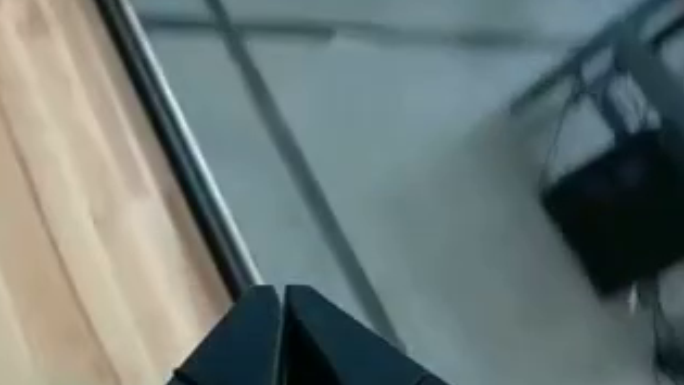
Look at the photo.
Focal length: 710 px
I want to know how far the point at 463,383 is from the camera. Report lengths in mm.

2057 millimeters

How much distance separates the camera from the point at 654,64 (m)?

2.675 meters

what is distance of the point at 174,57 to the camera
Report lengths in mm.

2020 millimeters

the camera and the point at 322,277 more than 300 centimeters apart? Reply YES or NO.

NO

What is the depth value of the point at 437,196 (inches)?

97.2 inches

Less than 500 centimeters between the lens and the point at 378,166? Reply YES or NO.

YES

